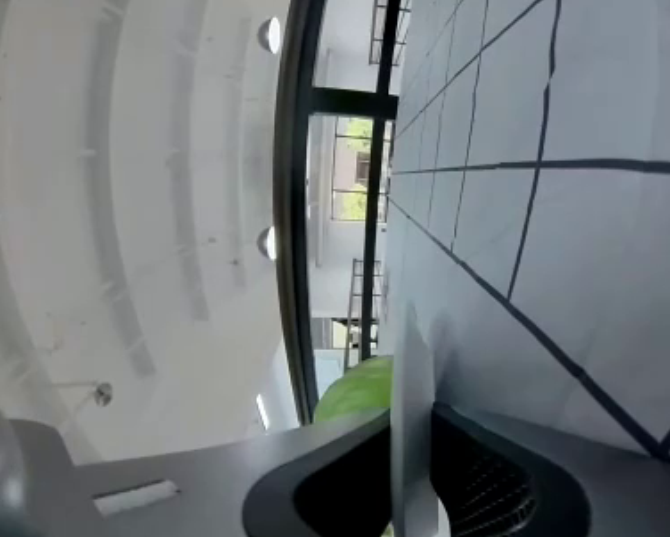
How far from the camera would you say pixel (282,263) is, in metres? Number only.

0.715

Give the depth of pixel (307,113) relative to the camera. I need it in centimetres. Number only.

59.7

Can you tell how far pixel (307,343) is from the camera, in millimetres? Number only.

803

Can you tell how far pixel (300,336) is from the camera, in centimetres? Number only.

78.1

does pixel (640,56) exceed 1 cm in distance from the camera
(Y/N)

Y

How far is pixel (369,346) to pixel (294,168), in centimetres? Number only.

53.2

